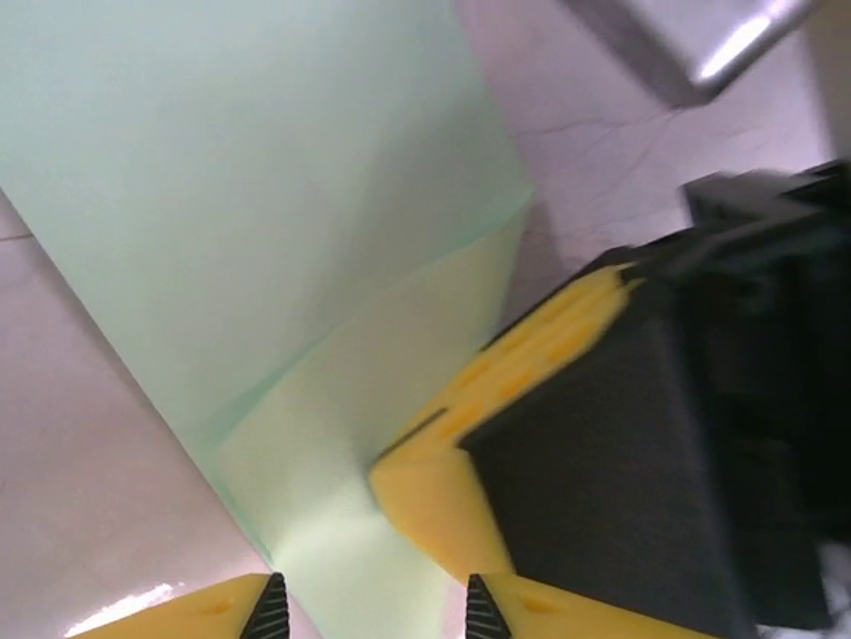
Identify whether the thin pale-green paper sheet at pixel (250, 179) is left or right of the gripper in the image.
left
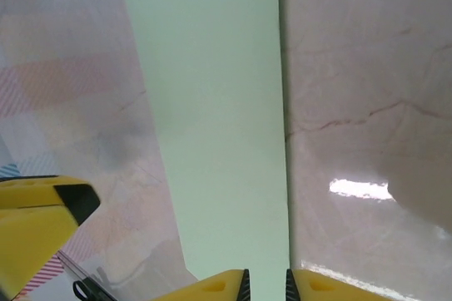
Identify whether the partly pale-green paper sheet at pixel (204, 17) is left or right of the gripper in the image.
left
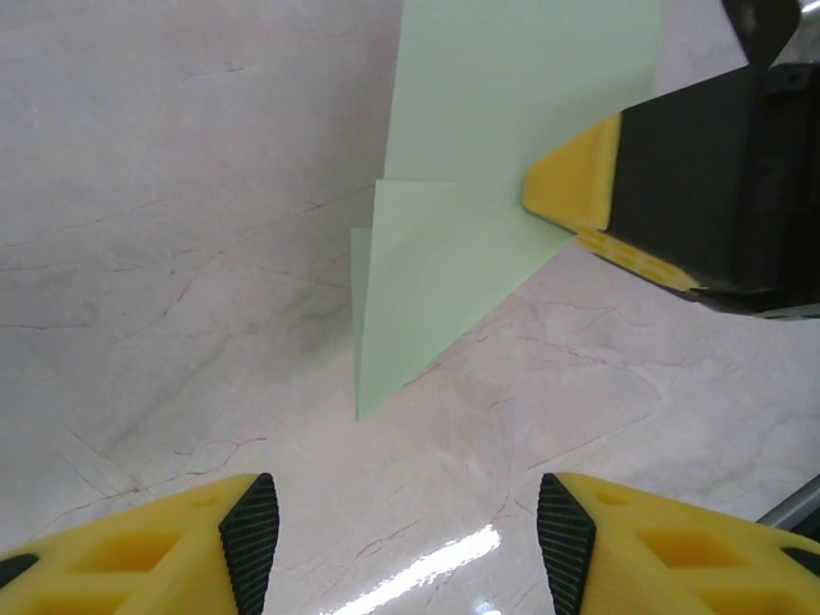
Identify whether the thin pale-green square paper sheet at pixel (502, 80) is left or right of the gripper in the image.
right
